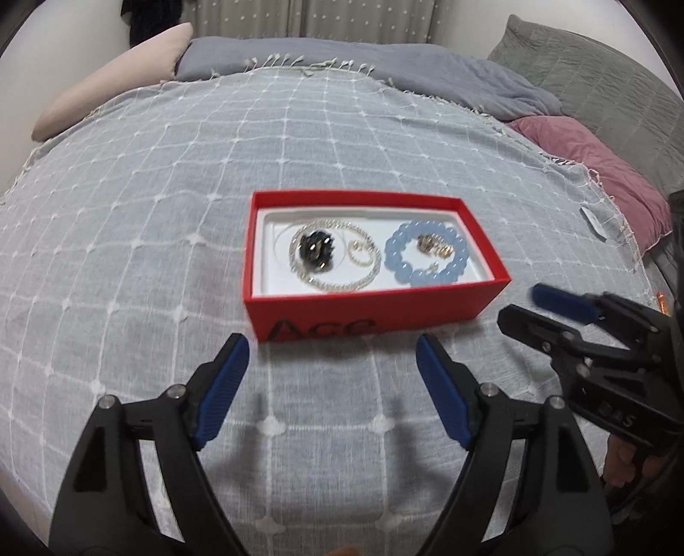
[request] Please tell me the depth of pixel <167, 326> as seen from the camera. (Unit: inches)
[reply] 6
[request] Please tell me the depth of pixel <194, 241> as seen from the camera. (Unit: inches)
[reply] 8
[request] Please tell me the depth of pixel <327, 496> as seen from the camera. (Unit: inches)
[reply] 5
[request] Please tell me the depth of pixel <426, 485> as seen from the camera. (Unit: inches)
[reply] 5
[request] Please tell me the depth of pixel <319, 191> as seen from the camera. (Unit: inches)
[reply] 7
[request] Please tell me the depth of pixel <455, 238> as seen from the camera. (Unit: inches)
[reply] 8
